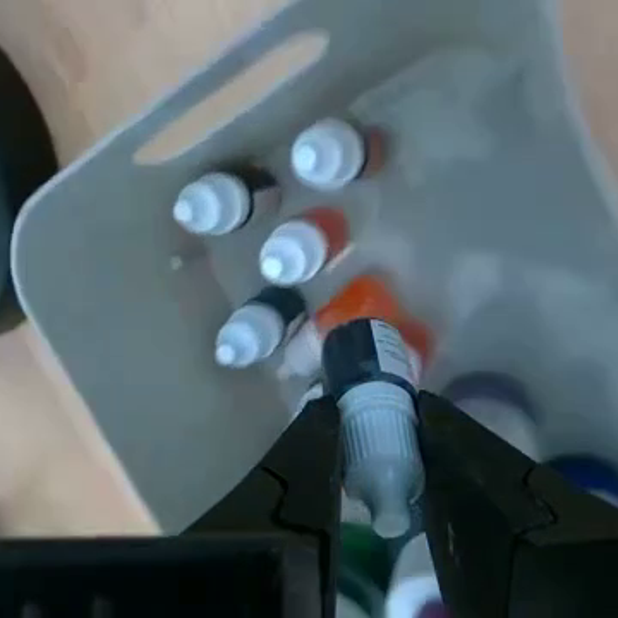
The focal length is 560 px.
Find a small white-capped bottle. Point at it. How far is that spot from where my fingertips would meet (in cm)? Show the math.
Where the fingertips would meet: pixel (371, 412), depth ≈ 11.0 cm
Small white-capped bottle: pixel (265, 323), depth ≈ 18.0 cm
Forward = object depth − fingertip depth = 18.0 − 11.0 = 7.0 cm
Right of the fingertips ≈ -2.8 cm
Down from the fingertips ≈ -1.6 cm
Straight-line distance = √(forward² + right² + down²) = √(7.0² + (-2.8)² + (-1.6)²) = 7.7 cm
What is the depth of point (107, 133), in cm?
21.2
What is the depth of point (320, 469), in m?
0.07
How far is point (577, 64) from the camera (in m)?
0.15
